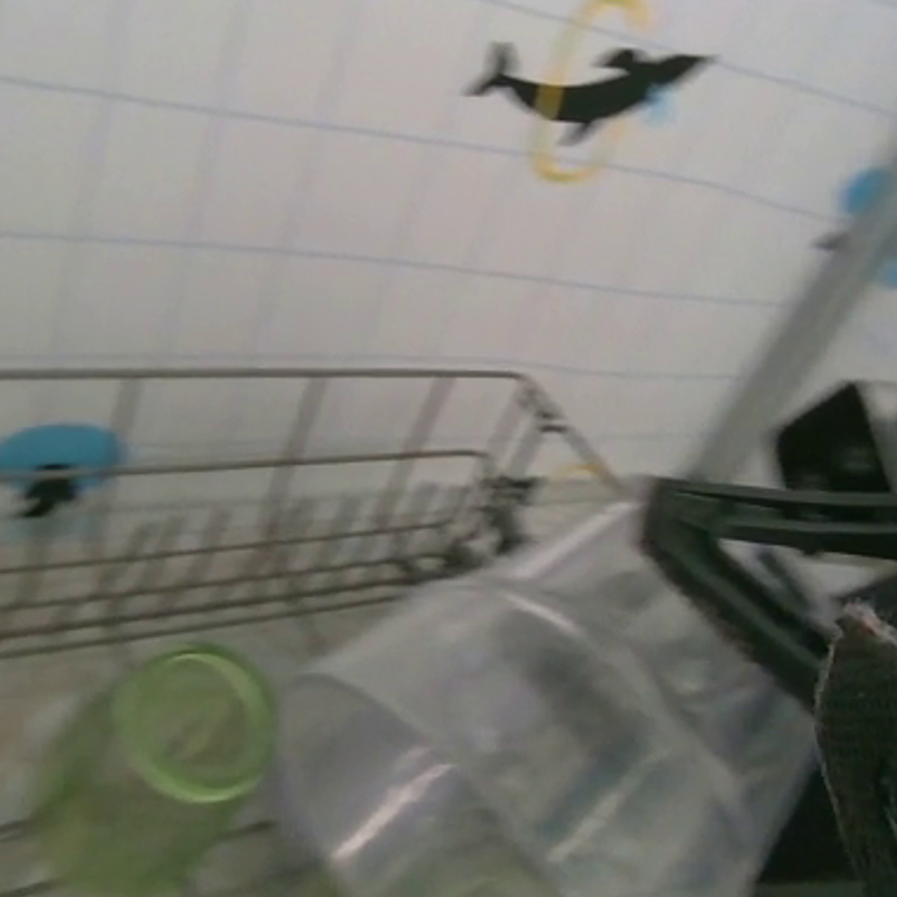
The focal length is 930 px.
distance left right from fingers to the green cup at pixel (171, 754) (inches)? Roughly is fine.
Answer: 3 in left
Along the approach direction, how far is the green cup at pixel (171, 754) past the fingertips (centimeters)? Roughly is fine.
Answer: 17 cm
